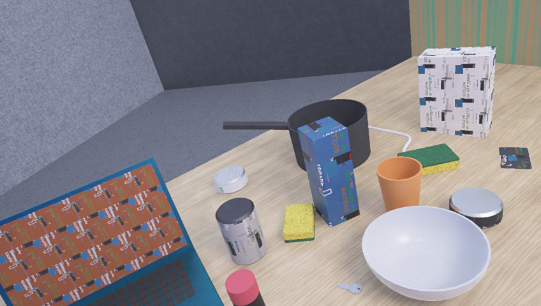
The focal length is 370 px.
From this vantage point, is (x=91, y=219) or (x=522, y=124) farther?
(x=522, y=124)

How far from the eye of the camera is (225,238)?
68.1 cm

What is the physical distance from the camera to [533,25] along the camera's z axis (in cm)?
112.2

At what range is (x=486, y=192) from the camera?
67.4 centimetres

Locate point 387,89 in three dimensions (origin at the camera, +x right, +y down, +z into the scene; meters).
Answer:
(0.402, -0.218, 1.277)

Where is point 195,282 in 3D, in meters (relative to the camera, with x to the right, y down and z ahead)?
(-0.137, 0.236, 0.679)

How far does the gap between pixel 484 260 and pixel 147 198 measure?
58.7cm

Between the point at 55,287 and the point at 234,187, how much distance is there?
0.421m

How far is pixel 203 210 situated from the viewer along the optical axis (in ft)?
2.943

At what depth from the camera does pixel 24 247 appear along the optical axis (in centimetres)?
66.1

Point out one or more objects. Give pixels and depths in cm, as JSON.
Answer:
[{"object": "key", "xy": [351, 288], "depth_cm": 59.8}, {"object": "can", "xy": [241, 231], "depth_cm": 66.0}, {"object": "box", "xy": [457, 90], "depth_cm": 87.0}]

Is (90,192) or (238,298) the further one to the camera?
(90,192)

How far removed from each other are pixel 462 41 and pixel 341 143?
3.075ft

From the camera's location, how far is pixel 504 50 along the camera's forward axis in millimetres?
1220

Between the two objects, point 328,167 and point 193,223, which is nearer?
point 328,167

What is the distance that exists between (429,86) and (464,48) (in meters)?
0.110

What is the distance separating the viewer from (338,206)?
723 millimetres

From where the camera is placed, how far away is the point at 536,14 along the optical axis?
1.103m
